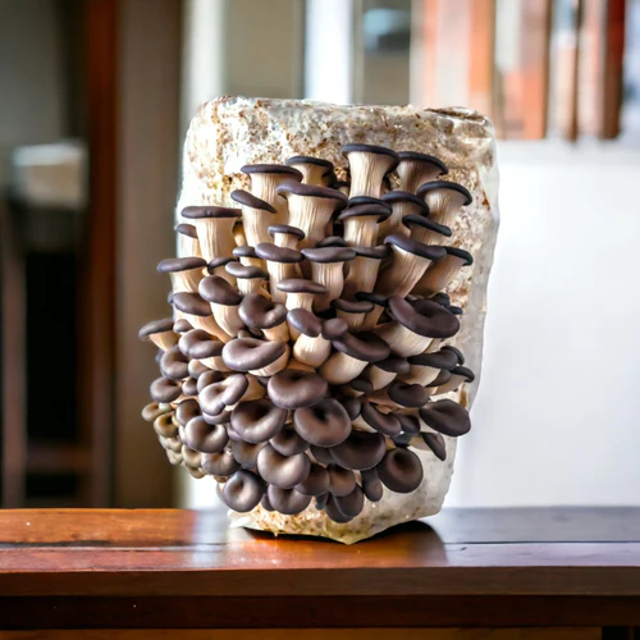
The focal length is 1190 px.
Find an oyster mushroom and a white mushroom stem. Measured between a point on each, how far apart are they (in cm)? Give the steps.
Oyster mushroom: pixel (416, 325), depth ≈ 72.1 cm
White mushroom stem: pixel (402, 339), depth ≈ 75.0 cm
Gap across the image ≈ 1.1 cm
Depth gap = 75.0 - 72.1 = 2.9 cm
Total distance = √(gap across the image² + depth gap²) = √(1.1² + 2.9²) = 3.1 cm
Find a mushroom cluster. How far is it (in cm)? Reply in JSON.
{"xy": [314, 333], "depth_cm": 71.7}
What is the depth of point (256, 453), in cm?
76.6
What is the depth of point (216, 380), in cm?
76.9
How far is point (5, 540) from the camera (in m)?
0.83
